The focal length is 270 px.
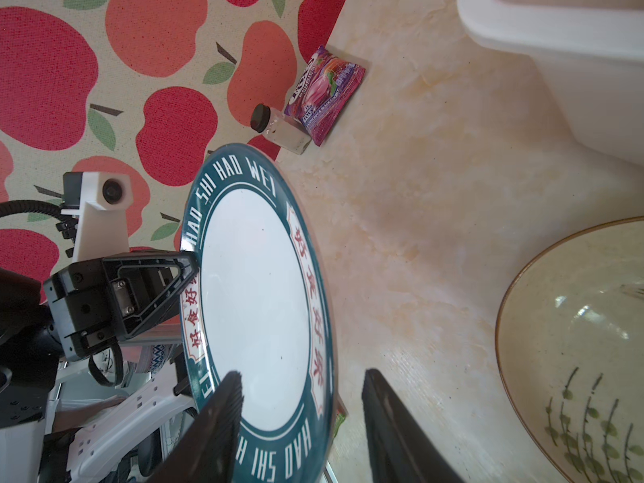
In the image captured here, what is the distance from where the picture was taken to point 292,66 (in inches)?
22.05

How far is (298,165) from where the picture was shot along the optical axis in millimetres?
512

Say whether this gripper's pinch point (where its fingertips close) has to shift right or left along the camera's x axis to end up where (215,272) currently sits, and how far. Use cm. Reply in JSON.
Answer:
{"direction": "left", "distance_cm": 7.1}

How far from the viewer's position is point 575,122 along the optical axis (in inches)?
8.21

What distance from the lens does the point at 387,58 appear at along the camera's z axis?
404 mm

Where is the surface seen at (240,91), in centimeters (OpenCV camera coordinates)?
(-16.7, -28.4, 52.6)

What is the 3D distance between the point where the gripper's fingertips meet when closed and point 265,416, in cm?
6.5

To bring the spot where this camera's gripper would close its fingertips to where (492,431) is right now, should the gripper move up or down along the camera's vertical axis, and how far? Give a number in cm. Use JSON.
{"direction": "down", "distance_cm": 10.5}

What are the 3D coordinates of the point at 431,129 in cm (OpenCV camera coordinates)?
(12.9, -12.6, 33.5)

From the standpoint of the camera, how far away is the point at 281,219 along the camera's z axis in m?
0.12

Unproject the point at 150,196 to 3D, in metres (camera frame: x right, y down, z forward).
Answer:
(-0.356, -0.088, 0.527)

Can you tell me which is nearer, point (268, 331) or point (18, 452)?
point (268, 331)

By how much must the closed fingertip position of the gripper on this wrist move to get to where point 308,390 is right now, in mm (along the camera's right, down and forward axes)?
(2, 8, 16)

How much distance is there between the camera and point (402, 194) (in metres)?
0.35

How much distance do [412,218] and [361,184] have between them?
9.6cm

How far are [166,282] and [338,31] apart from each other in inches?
20.20

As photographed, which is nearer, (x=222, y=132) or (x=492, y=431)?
(x=492, y=431)

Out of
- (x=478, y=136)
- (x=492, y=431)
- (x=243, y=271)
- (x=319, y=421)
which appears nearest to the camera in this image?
(x=319, y=421)

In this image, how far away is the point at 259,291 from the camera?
157 millimetres

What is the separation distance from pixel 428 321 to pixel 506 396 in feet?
0.27

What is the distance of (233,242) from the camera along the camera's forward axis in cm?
17.5

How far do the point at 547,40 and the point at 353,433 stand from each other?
0.37 m

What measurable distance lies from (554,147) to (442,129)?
4.11 inches

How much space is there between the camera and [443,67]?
33.9 centimetres

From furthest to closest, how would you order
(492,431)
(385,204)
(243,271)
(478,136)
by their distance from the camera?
(385,204), (478,136), (492,431), (243,271)

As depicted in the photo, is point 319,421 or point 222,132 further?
point 222,132

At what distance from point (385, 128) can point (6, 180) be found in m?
0.61
